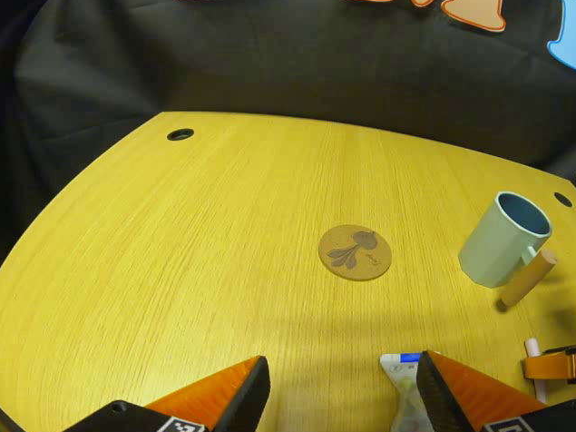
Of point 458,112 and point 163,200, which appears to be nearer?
point 163,200

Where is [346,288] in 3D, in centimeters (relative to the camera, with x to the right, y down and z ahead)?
(5.6, 8.0, 27.1)

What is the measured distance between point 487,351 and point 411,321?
0.089 metres

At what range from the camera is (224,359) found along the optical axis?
8.18 inches

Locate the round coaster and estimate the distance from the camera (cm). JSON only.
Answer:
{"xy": [354, 251], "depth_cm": 30.5}

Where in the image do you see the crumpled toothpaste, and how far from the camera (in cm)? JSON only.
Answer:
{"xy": [412, 431], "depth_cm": 13.8}

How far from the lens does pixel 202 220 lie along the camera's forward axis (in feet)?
1.123

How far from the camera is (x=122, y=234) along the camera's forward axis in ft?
1.045

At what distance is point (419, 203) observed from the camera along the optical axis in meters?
0.390

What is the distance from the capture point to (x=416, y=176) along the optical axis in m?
0.449

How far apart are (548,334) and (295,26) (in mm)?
674

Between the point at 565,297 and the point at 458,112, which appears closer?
the point at 565,297

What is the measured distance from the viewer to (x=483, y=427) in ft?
0.162

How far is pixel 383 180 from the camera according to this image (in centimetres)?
43.3

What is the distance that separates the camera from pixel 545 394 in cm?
14.6

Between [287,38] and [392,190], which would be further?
[287,38]

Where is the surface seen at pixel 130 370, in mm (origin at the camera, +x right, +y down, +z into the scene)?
(-145, 140, 190)

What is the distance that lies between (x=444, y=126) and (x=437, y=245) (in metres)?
0.385

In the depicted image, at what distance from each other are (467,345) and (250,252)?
246mm
